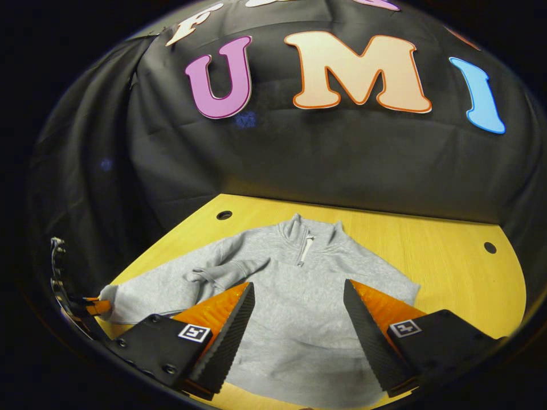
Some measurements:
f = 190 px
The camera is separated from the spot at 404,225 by four hundred twenty-five millimetres.
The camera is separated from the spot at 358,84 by three hundred twenty-seven millimetres.
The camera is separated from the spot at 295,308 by two hundred sixty-five millimetres.
